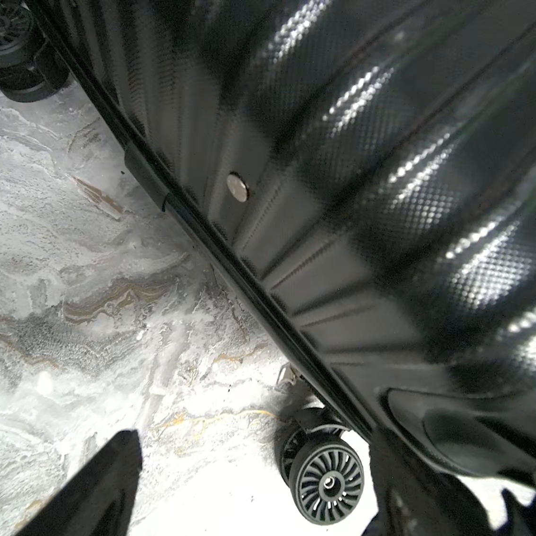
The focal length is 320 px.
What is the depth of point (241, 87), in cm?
8.7
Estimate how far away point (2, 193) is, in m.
0.252
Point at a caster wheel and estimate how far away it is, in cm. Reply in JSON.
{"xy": [326, 469], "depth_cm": 22.4}
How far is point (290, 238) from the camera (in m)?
0.105
